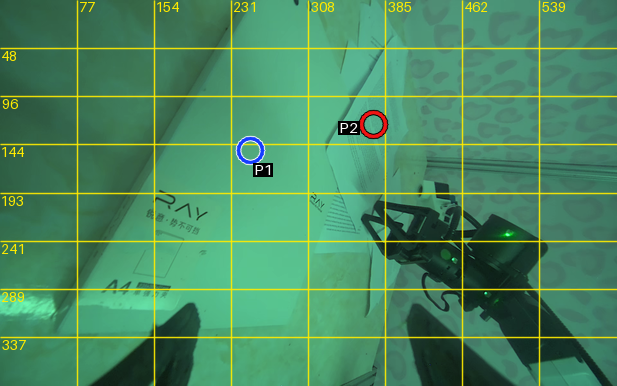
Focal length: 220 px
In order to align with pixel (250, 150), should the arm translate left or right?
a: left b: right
a
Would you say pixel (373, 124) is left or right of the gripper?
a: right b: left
a
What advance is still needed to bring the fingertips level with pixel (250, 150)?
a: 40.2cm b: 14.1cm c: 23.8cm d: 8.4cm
b
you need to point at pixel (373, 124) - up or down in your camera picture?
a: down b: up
b
